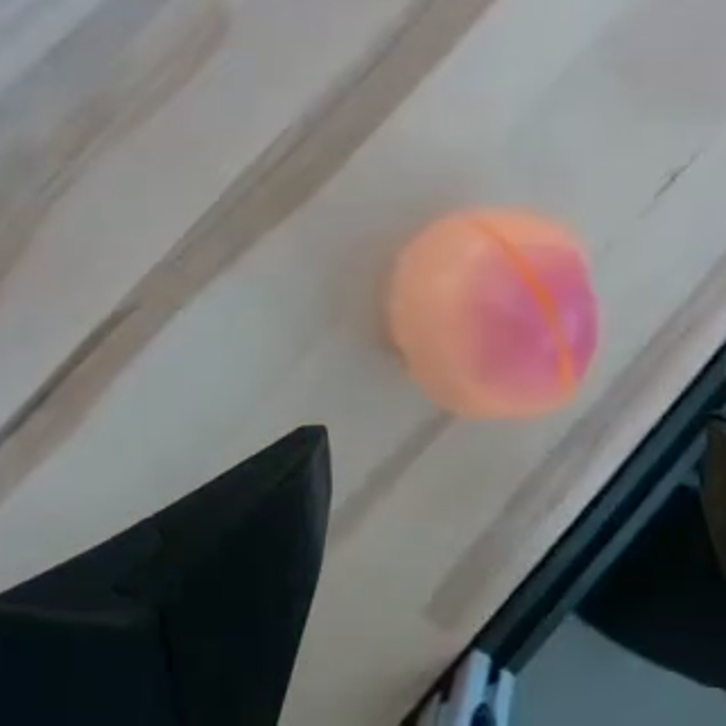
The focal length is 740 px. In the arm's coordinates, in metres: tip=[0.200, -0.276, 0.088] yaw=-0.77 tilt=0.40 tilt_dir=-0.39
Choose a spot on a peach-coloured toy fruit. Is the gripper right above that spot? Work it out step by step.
Peach-coloured toy fruit: pixel (489, 299)
Where the gripper would land: (349, 331)
Gap right in the picture ≈ 0.025 m
Gap up in the picture ≈ 0.013 m
Picture right, in the arm's axes = (cos(yaw), sin(yaw)) = (cos(-0.77), sin(-0.77)) = (0.718, -0.696)
Picture up, in the arm's axes = (-sin(yaw), cos(yaw)) = (0.696, 0.718)
Move = gap right × picture right + gap up × picture up = 0.025 × (0.718, -0.696) + 0.013 × (0.696, 0.718) = (0.027, -0.008) m
New position = tip + move = (0.200, -0.276) + (0.027, -0.008) = (0.227, -0.284) m
Distance to move = √(0.027² + (-0.008)²) = 0.028 m
Lined up (within 0.02 m)? 0.028 ≥ 0.02, so no
